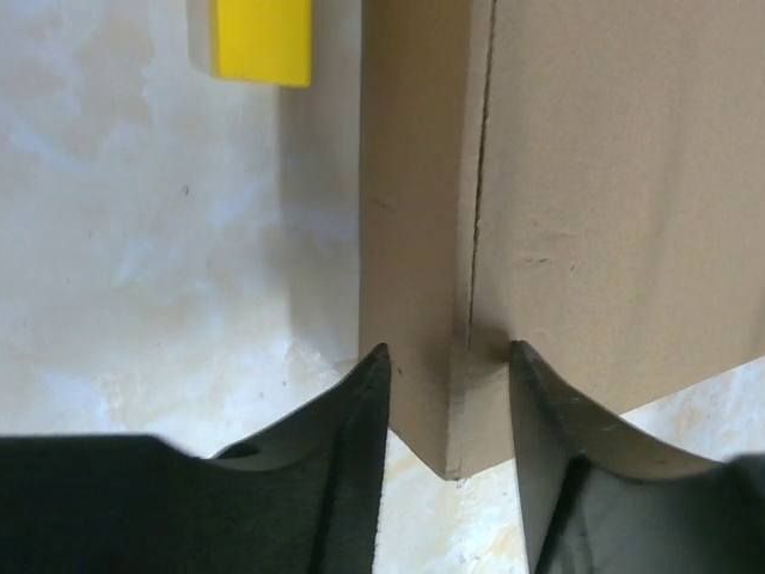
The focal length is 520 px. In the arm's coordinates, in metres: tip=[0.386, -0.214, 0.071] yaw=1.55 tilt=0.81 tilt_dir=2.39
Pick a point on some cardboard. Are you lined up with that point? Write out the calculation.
Cardboard: pixel (618, 148)
Going straight down, the gripper lands at: (453, 354)
Error right in the image ≈ 0.052 m
Error up in the image ≈ 0.057 m
Image right, in the arm's axes = (cos(yaw), sin(yaw)) = (cos(1.55), sin(1.55)) = (0.021, 1.000)
Image up, in the arm's axes = (-sin(yaw), cos(yaw)) = (-1.000, 0.021)
Move = error right × image right + error up × image up = 0.052 × (0.021, 1.000) + 0.057 × (-1.000, 0.021) = (-0.056, 0.053) m
Target = tip + move = (0.386, -0.214) + (-0.056, 0.053) = (0.330, -0.161) m
Length of the move = √((-0.056)² + 0.053²) = 0.077 m
Lined up (within 0.02 m)? 0.077 ≥ 0.02, so no
